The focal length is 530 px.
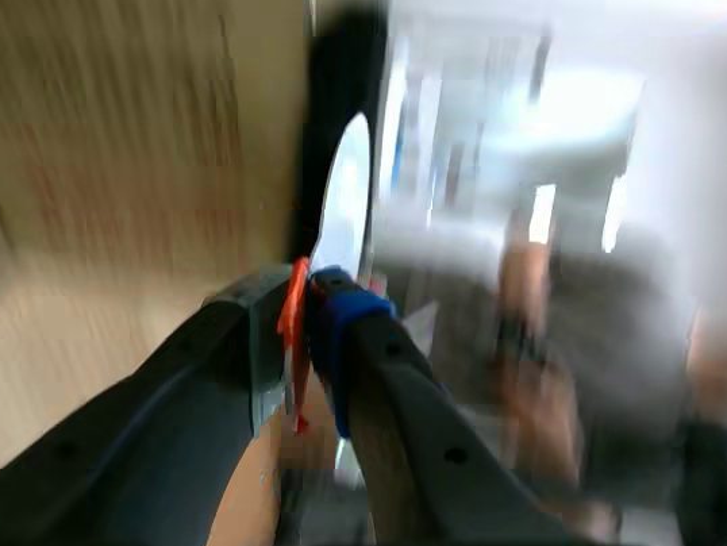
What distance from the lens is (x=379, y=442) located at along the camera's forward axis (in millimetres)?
79

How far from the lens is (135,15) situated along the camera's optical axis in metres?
0.12

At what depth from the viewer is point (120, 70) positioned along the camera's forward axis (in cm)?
12.9

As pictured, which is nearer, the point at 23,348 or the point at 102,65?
the point at 102,65

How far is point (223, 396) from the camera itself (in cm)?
8.6

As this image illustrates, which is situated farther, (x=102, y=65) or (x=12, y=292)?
(x=12, y=292)

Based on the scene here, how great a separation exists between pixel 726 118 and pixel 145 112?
1.72m

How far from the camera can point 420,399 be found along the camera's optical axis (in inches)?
2.92

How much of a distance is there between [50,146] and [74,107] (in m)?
0.02

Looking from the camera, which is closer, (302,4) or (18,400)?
(302,4)

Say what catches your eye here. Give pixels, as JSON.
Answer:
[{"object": "white disc", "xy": [343, 208]}]

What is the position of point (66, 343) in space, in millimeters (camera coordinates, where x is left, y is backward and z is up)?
(120, -210, -29)

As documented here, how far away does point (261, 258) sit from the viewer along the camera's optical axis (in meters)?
0.15

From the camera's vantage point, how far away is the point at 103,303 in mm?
177

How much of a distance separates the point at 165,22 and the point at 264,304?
7.3cm

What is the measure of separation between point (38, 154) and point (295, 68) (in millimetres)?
84

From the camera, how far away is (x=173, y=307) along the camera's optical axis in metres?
0.17

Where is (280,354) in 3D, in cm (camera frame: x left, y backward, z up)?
(1.7, -10.8, -1.7)
